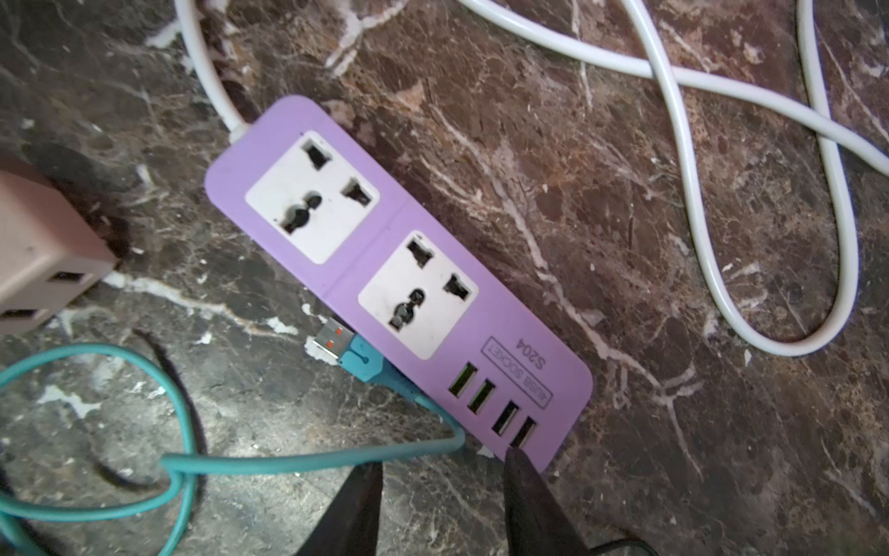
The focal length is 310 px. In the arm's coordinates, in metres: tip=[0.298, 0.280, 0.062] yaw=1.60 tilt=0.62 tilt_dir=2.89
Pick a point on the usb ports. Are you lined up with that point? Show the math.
Usb ports: pixel (482, 397)
Spot straight below the gripper: (421, 418)
Gap right in the picture: about 0.019 m
Gap up in the picture: about 0.014 m
Picture right, in the arm's axes = (cos(yaw), sin(yaw)) = (cos(1.60), sin(1.60)) = (-0.029, 1.000)
Picture up, in the arm's axes = (-sin(yaw), cos(yaw)) = (-1.000, -0.029)
Move = gap right * picture right + gap up * picture up = 0.019 * (-0.029, 1.000) + 0.014 * (-1.000, -0.029) = (-0.015, 0.019) m
New position = tip + move = (0.298, 0.280) + (-0.015, 0.019) = (0.283, 0.299) m
Length of the move = sqrt((-0.015)^2 + 0.019^2) = 0.024 m
Lined up (within 0.02 m)? 0.024 >= 0.02, so no
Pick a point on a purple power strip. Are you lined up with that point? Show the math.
Purple power strip: pixel (393, 221)
Spot straight below the gripper: (421, 418)
Gap right in the picture: about -0.017 m
Gap up in the picture: about 0.076 m
Picture right, in the arm's axes = (cos(yaw), sin(yaw)) = (cos(1.60), sin(1.60)) = (-0.029, 1.000)
Picture up, in the arm's axes = (-sin(yaw), cos(yaw)) = (-1.000, -0.029)
Move = gap right * picture right + gap up * picture up = -0.017 * (-0.029, 1.000) + 0.076 * (-1.000, -0.029) = (-0.076, -0.019) m
New position = tip + move = (0.298, 0.280) + (-0.076, -0.019) = (0.222, 0.261) m
Length of the move = sqrt((-0.076)^2 + (-0.019)^2) = 0.078 m
Lined up (within 0.02 m)? 0.078 >= 0.02, so no
